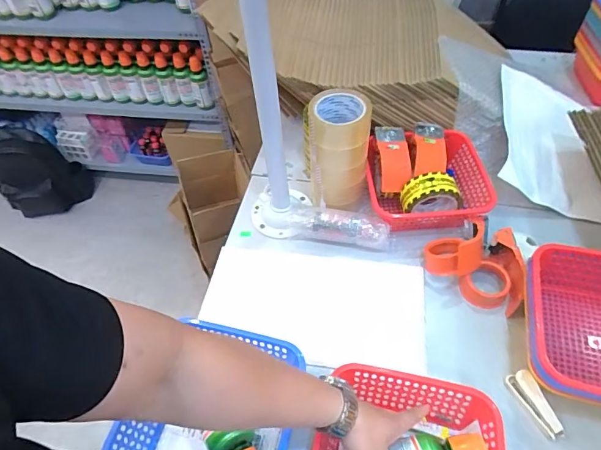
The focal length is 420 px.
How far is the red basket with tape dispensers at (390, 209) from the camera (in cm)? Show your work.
Opposite edges: (366, 183), (492, 184)
Real size ~ 24.6 cm
Apparent size = sqrt((492 - 366)**2 + (184 - 183)**2) = 126 px
Depth = focal length * real size / apparent size = 420 * 24.6 / 126 = 82.0 cm
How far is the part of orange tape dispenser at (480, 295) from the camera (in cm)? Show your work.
Opposite edges: (458, 284), (511, 284)
Real size ~ 9.0 cm
Apparent size = 511 - 458 = 53 px
Depth = focal length * real size / apparent size = 420 * 9.0 / 53 = 71.3 cm
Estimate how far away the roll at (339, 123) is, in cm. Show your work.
Opposite edges: (308, 119), (371, 119)
Real size ~ 10.6 cm
Apparent size = 371 - 308 = 63 px
Depth = focal length * real size / apparent size = 420 * 10.6 / 63 = 70.7 cm
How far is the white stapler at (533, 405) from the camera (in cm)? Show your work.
Opposite edges: (513, 373), (563, 434)
Real size ~ 10.9 cm
Apparent size = sqrt((563 - 513)**2 + (434 - 373)**2) = 79 px
Depth = focal length * real size / apparent size = 420 * 10.9 / 79 = 57.9 cm
